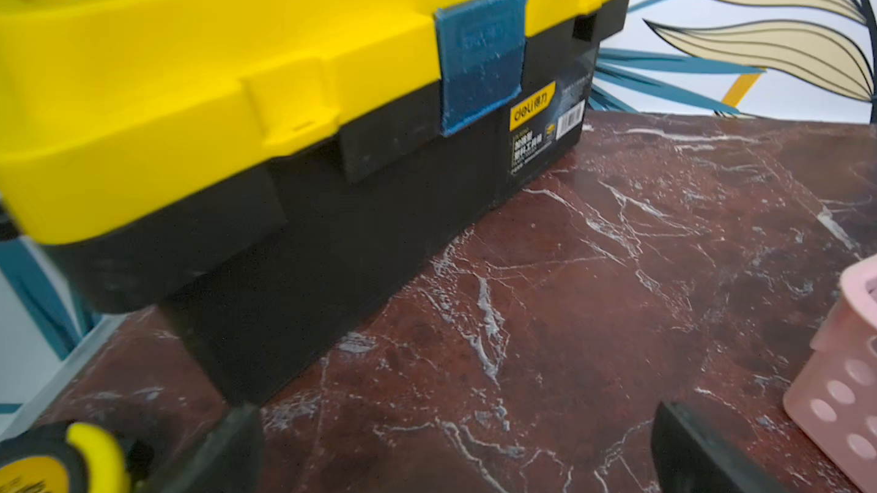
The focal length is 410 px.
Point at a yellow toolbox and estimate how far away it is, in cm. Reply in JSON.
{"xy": [255, 106], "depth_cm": 13.5}
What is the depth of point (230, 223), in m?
0.14
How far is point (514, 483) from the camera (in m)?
0.18
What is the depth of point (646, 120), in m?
0.43
